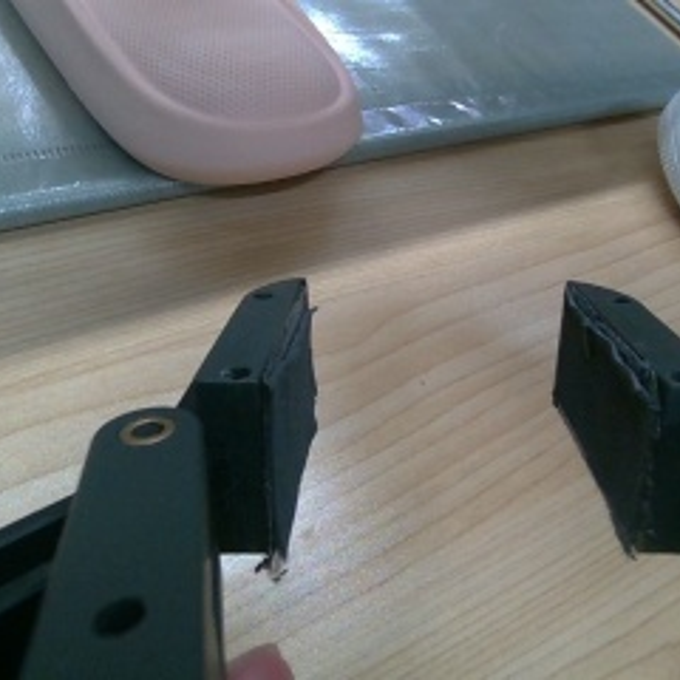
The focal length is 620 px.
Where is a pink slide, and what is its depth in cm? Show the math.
Location: (211, 77)
Edges: (75, 92), (352, 92)
Size in the image = 352 - 75 = 277 px
Physical size ~ 8.9 cm
Distance = focal length * physical size / size in the image = 620 * 8.9 / 277 = 19.9 cm
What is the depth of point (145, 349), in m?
0.18
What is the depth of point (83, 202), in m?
0.19
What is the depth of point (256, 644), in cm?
14.3
